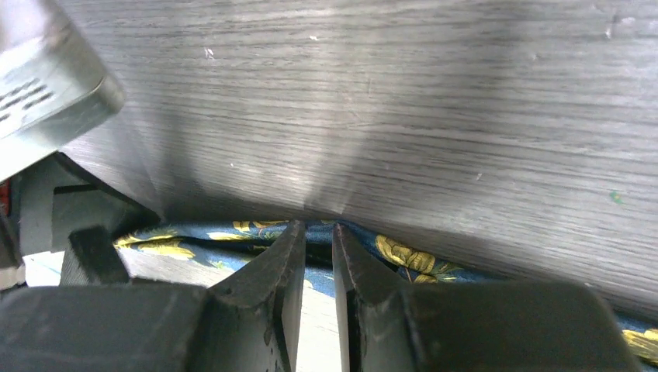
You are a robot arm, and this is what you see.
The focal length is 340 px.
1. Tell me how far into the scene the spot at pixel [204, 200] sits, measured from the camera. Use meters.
0.189 meters
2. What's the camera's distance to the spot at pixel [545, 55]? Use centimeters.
7.7 centimeters
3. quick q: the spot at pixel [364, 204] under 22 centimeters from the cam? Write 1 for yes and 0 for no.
1
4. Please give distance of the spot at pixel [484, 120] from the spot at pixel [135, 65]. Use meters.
0.141 meters
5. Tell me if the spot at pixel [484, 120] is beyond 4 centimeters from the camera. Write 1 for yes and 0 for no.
1
